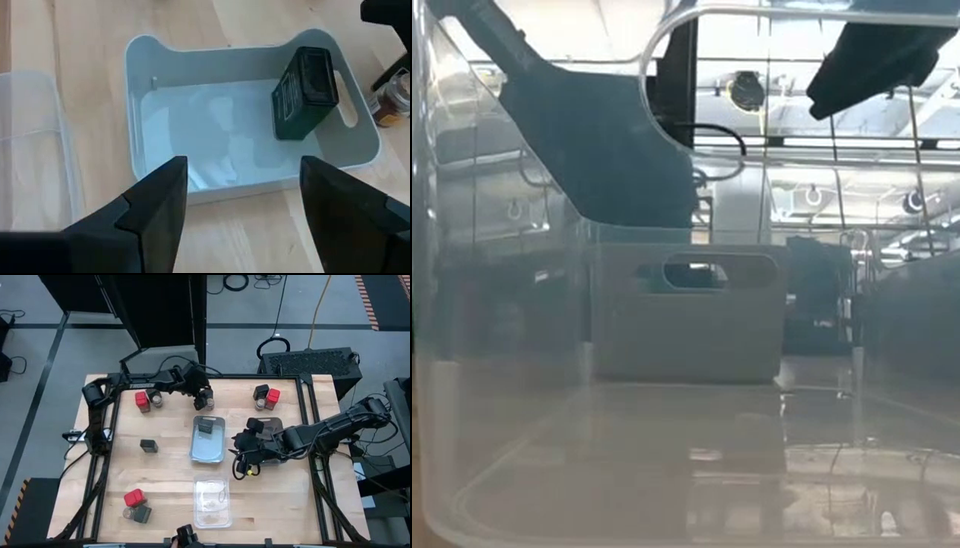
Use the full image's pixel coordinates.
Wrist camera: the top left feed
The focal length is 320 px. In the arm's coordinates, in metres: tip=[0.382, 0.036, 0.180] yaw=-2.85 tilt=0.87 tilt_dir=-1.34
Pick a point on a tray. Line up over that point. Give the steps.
Tray: at (152, 90)
Where the gripper would land: (208, 238)
Offset right in the image ~ -0.061 m
Offset up in the image ~ 0.144 m
Image right, in the arm's axes = (cos(yaw), sin(yaw)) = (cos(-2.85), sin(-2.85)) = (-0.958, -0.287)
Image up, in the arm's axes = (-sin(yaw), cos(yaw)) = (0.287, -0.958)
Move = offset right * image right + offset up * image up = -0.061 * (-0.958, -0.287) + 0.144 * (0.287, -0.958) = (0.100, -0.120) m
Goal = tip + move = (0.382, 0.036) + (0.100, -0.120) = (0.482, -0.084) m
Length of the move = sqrt(0.100**2 + (-0.120)**2) = 0.156 m
Lined up to begin with (within 0.02 m)? 0.156 >= 0.02, so no
